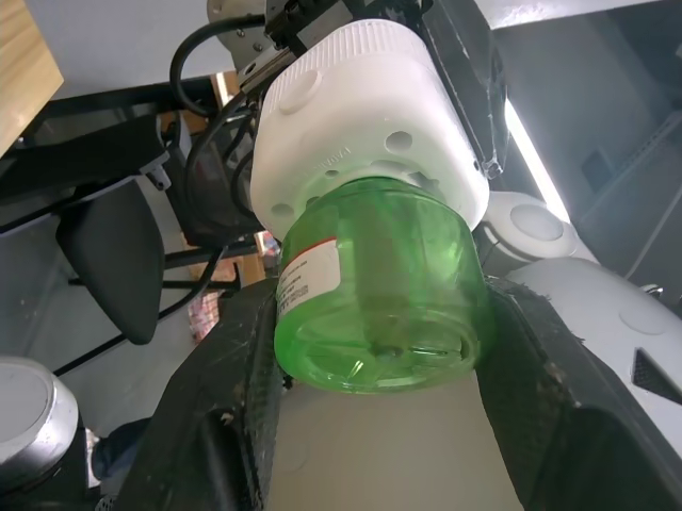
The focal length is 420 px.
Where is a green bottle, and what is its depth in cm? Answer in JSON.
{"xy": [374, 287], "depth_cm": 6.8}
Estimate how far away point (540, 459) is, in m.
0.064
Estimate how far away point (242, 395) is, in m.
0.060
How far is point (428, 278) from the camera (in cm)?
7.0
